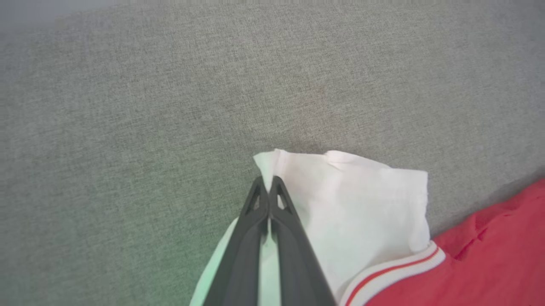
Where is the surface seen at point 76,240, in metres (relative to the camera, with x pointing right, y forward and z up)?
(-0.113, 0.117, -0.055)

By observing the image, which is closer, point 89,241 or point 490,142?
point 89,241

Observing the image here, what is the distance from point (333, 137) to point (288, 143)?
3.2 centimetres

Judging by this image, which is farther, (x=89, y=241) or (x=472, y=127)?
(x=472, y=127)

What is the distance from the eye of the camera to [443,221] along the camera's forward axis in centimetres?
15.1

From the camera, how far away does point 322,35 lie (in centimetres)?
15.9

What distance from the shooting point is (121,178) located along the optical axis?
0.12 metres

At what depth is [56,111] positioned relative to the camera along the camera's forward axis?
0.12 m

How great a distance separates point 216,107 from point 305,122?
0.198ft

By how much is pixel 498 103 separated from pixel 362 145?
0.15 meters

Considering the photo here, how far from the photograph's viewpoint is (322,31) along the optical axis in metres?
0.16

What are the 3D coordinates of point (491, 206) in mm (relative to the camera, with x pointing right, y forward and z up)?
(175, 158, -47)

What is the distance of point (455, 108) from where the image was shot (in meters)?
0.17

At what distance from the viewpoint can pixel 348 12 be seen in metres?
0.17

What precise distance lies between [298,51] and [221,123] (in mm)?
77

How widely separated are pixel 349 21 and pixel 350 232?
159mm

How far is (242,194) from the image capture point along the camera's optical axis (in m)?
0.13

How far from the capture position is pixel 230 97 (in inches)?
5.49

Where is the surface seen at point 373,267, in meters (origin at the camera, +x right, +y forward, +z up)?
(0.062, 0.126, -0.073)

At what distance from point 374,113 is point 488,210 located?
121 millimetres
